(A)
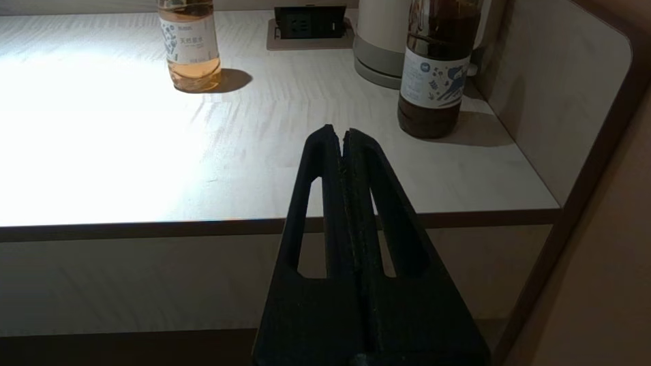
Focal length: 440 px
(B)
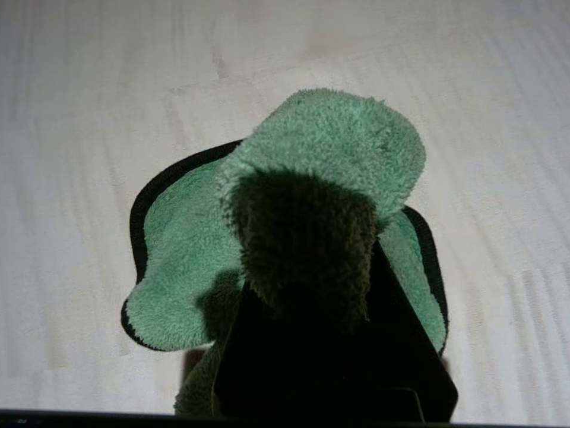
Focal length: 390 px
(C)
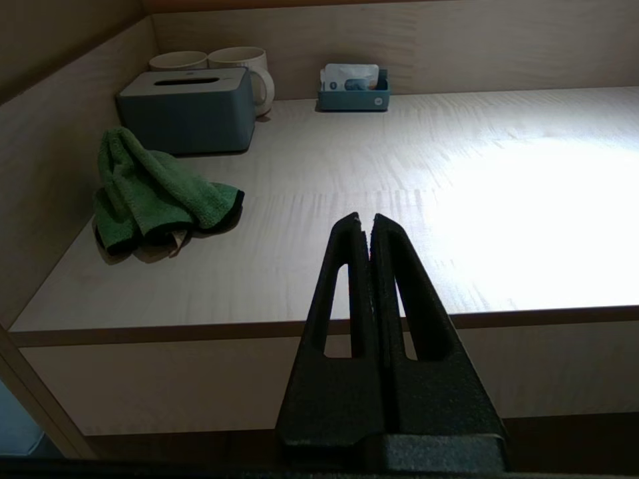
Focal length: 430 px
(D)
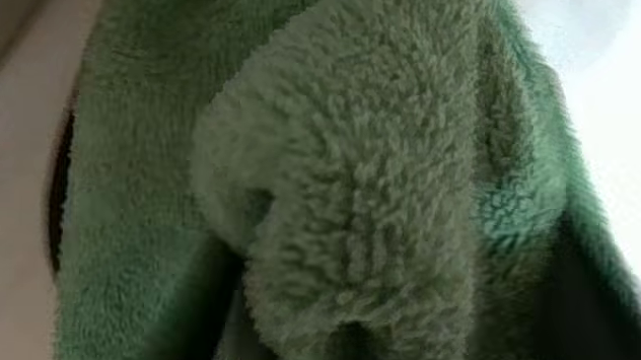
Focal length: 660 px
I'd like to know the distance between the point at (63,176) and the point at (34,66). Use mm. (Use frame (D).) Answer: 26mm.
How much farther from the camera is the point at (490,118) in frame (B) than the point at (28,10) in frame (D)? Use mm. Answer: 64mm.
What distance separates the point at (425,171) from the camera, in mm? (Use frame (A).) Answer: 434mm.
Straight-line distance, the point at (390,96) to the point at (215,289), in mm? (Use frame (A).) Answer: 302mm.
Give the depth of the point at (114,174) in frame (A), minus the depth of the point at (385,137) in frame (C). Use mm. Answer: -222mm.
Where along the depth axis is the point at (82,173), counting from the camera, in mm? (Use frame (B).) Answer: 206mm.
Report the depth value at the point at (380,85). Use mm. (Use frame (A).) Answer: 561mm.
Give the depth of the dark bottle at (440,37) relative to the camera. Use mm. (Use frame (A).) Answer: 401mm.
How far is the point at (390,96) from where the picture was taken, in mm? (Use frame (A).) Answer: 541mm.
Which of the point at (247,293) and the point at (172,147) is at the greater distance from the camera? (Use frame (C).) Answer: The point at (172,147).
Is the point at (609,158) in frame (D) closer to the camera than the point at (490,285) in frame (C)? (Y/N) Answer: Y.
